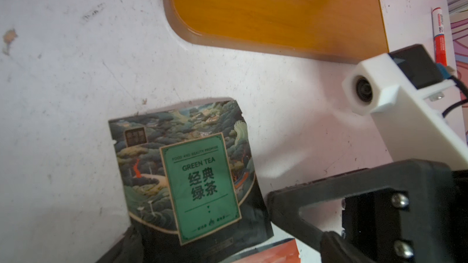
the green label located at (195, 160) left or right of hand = Left.
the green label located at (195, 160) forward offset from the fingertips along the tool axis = 0.03 m.
